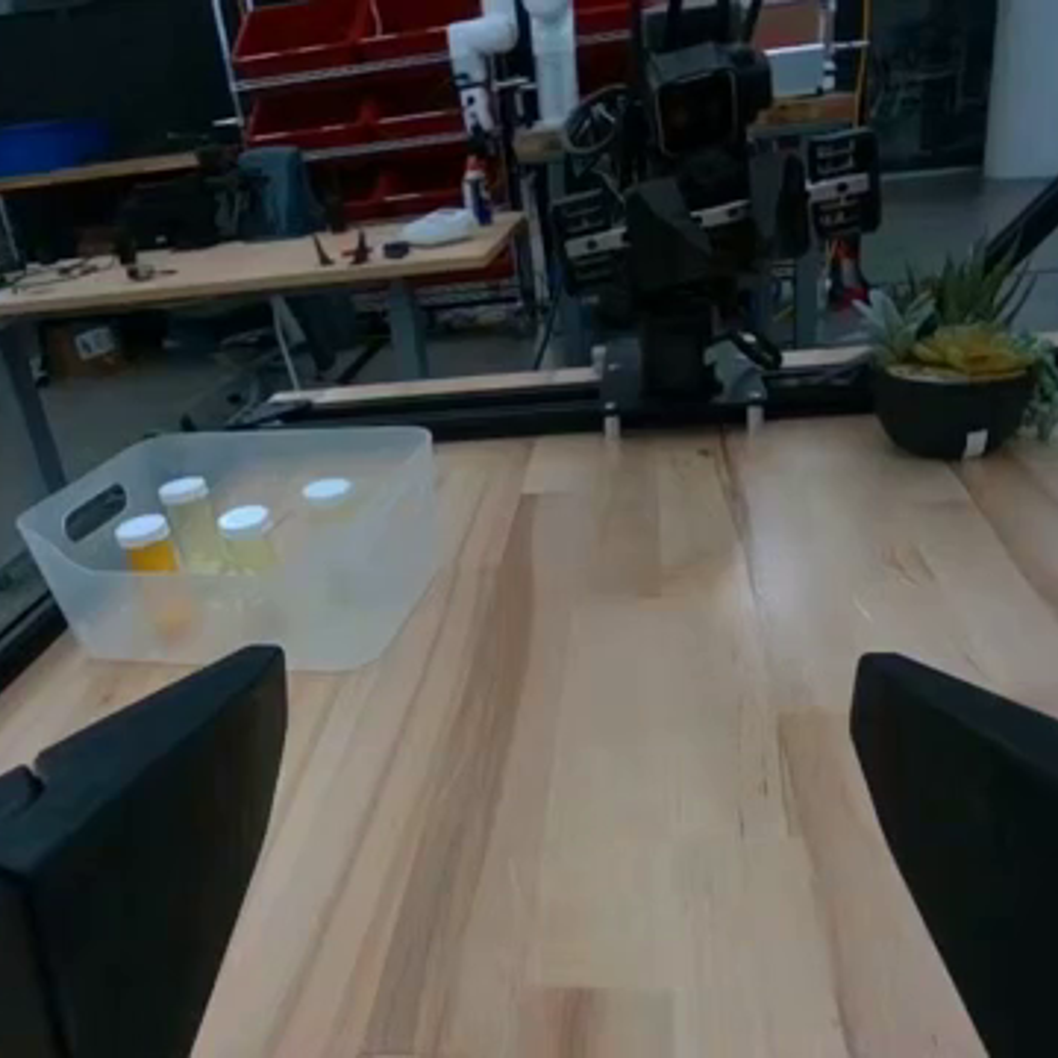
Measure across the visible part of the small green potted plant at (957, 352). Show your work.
Actual size ≈ 12.3 cm
Endpoints: (920, 277), (1003, 443)
Apparent size = sqrt((1003 - 920)^2 + (443 - 277)^2) = 186 px
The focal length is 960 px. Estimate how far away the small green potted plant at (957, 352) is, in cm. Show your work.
Depth = focal length * actual size / apparent size = 960 * 12.3 / 186 = 63.5 cm
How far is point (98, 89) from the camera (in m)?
4.183
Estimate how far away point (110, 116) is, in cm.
422.1
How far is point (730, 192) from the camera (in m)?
0.527
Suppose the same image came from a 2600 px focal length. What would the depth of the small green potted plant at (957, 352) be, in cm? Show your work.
Depth = focal length * actual size / apparent size = 2600 * 12.3 / 186 = 171.9 cm
